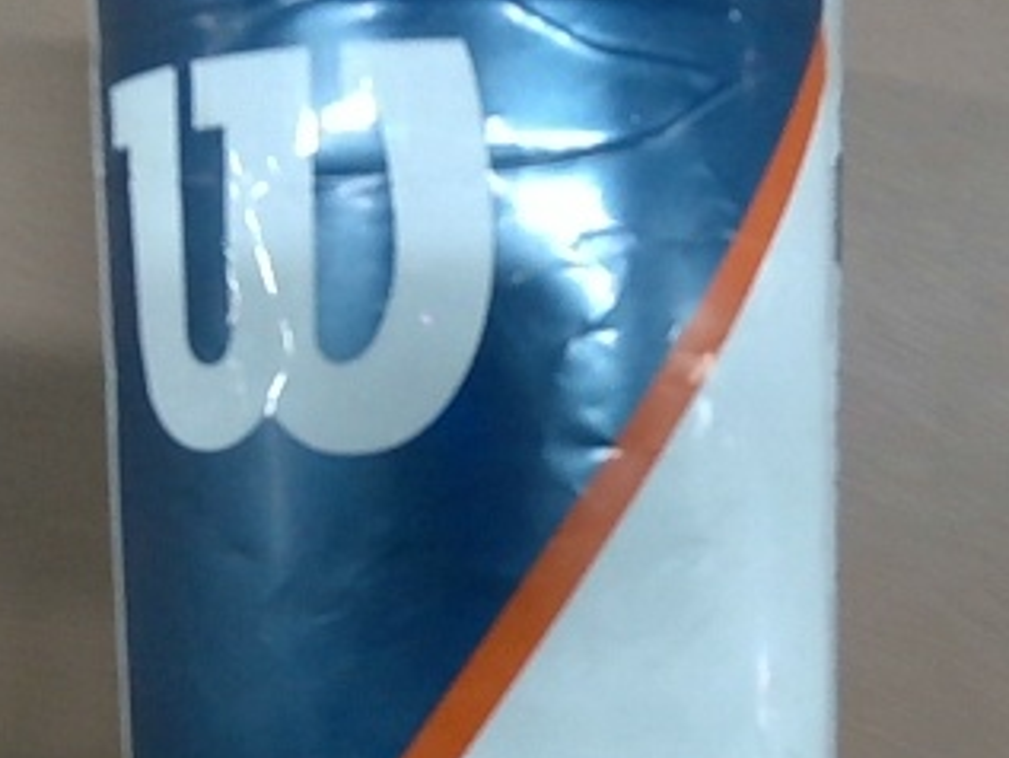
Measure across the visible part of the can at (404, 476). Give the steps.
Physical span ≈ 6.2 cm
Edges: (112, 476), (835, 476)
Span in the image = 835 - 112 = 723 px
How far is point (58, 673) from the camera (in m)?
0.160
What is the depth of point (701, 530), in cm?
9.5
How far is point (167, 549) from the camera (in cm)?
9.9
